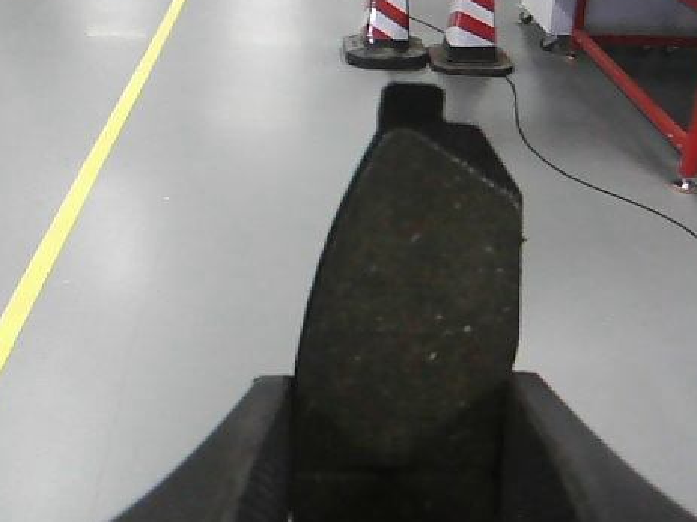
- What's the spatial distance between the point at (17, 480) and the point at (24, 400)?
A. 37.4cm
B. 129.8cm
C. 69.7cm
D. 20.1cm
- D
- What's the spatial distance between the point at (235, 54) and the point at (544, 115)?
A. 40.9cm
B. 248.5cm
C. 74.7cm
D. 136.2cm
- D
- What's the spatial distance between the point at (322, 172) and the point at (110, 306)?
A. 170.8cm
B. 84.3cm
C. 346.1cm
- B
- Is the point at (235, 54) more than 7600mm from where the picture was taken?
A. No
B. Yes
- A
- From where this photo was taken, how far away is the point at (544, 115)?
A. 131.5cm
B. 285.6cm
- B
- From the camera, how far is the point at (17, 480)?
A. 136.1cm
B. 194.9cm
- A
